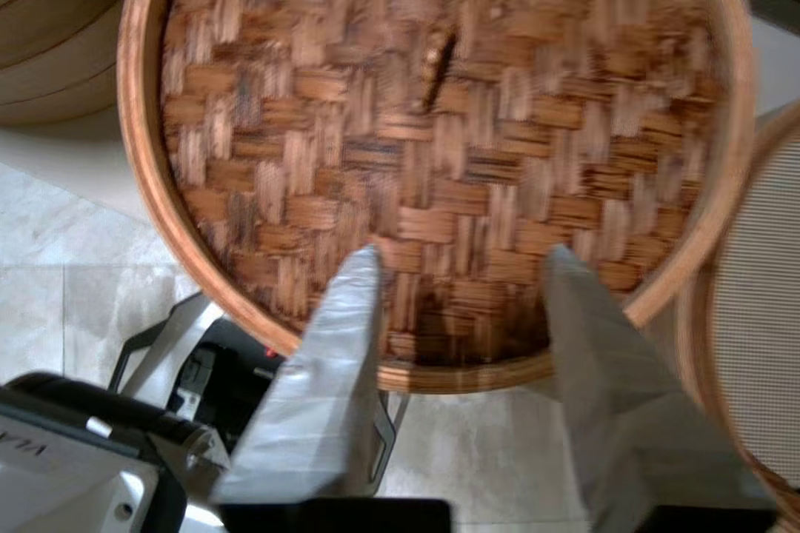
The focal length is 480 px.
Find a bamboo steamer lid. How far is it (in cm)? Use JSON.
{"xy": [461, 132], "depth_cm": 20.5}
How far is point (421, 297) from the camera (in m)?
0.208
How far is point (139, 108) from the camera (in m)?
0.203
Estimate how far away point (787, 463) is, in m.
0.270
